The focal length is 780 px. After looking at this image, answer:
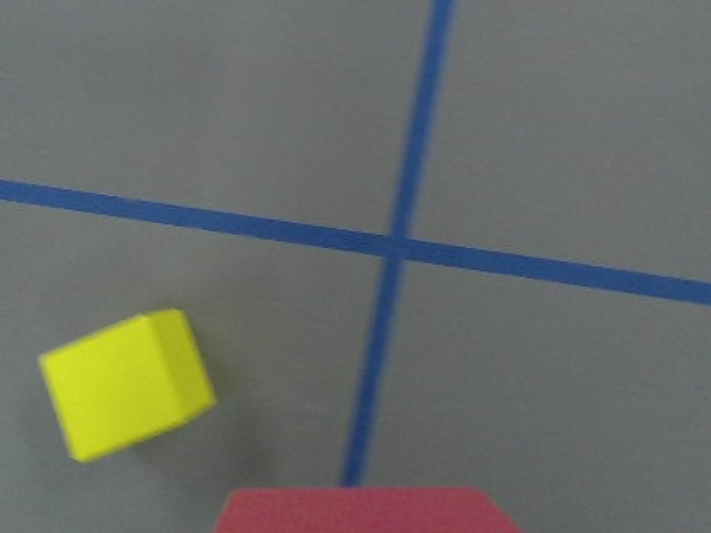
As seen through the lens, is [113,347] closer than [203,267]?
Yes

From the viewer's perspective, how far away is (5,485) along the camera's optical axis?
0.379 m

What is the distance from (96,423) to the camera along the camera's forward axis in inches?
12.45

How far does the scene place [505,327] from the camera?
0.359 m

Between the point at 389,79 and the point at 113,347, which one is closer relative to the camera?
the point at 113,347

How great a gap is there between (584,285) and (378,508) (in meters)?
0.238

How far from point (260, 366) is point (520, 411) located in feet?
0.395

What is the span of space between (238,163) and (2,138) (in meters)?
0.120

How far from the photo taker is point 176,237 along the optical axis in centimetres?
36.8

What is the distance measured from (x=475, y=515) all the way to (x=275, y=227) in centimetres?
24.2

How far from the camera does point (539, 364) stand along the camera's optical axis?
358mm

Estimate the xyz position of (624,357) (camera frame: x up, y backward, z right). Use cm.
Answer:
(-4.0, -35.5, 11.9)

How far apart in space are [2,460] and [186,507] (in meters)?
0.096

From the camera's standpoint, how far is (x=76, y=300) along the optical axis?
14.68 inches

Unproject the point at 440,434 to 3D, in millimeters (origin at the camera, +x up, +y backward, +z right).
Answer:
(-77, -363, 38)

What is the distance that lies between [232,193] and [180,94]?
0.178ft

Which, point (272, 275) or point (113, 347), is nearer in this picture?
point (113, 347)

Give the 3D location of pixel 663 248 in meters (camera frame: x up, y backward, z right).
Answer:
(0.008, -0.353, 0.135)

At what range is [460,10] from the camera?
354 mm

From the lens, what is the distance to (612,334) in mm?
355

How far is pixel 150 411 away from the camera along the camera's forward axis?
1.029 ft
